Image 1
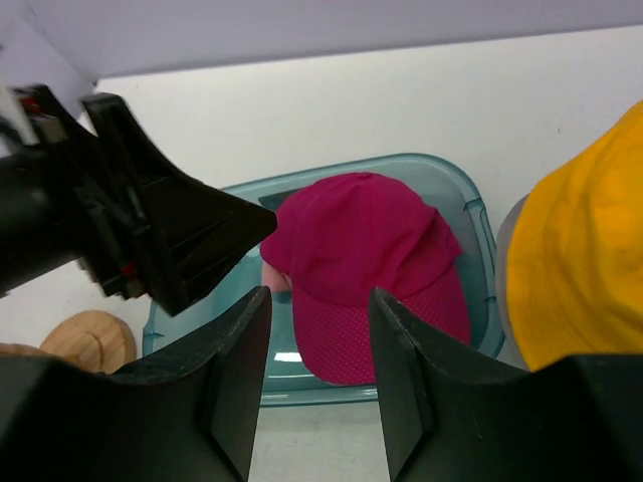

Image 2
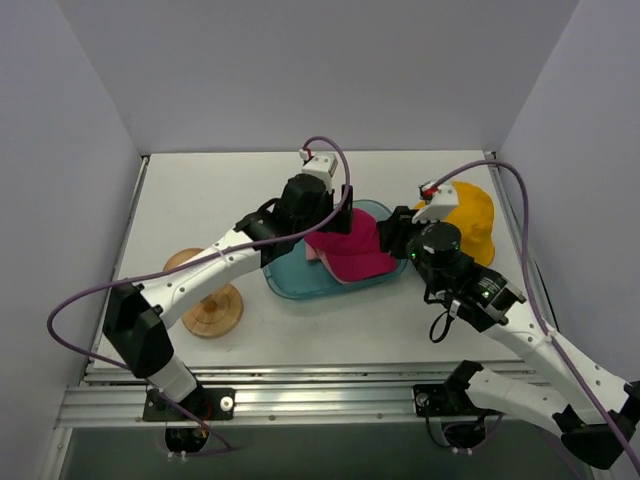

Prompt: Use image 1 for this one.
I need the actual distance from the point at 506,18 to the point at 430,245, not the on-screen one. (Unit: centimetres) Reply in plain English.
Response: The point at 506,18 and the point at 430,245 are 39.0 cm apart.

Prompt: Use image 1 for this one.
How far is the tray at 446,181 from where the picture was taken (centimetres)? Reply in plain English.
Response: The estimated depth of the tray at 446,181 from the camera is 40.5 cm.

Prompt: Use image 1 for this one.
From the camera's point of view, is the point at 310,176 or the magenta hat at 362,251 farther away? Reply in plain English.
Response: Ranking the magenta hat at 362,251 and the point at 310,176 by depth, the farther comes out as the point at 310,176.

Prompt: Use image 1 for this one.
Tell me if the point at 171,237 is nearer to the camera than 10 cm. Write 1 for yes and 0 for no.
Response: 0

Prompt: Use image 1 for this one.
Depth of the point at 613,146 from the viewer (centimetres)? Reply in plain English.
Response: The distance between the lens and the point at 613,146 is 21.9 cm.

